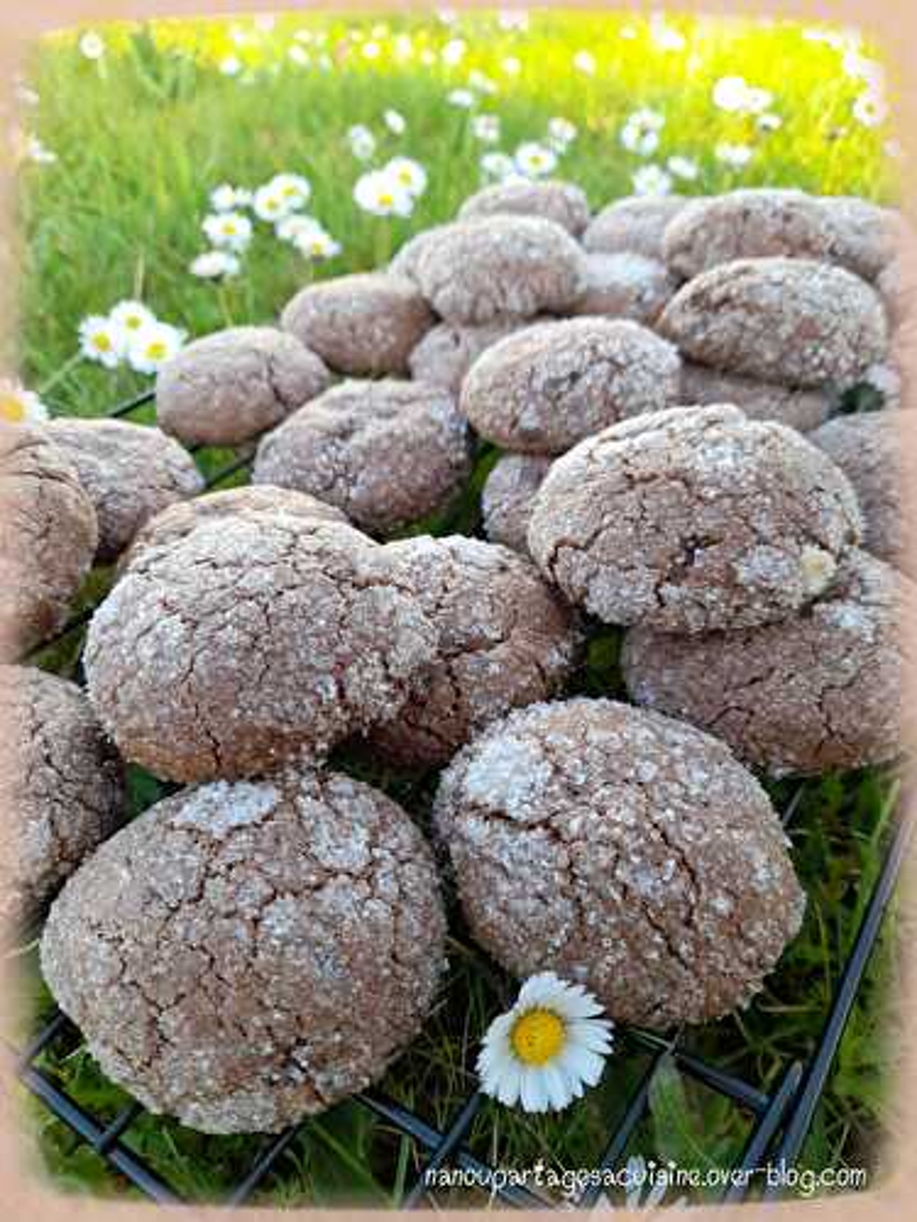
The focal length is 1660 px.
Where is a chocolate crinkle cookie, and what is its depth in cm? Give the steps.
Pixel: (253, 949)
Opposite edges: (72, 1017), (434, 881)
Size in pixels = sqrt((434 - 72)**2 + (1017 - 881)**2) = 387 px
Real size ~ 5.4 cm
Distance = focal length * real size / size in pixels = 1660 * 5.4 / 387 = 23.2 cm
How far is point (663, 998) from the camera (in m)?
0.232
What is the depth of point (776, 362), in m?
0.300
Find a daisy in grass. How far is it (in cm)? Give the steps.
Pixel: (544, 1047)
Opposite edges: (500, 1101), (588, 993)
Size in pixels = sqrt((588 - 500)**2 + (1101 - 993)**2) = 139 px
Real size ~ 1.9 cm
Distance = focal length * real size / size in pixels = 1660 * 1.9 / 139 = 22.7 cm
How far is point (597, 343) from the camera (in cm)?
29.7
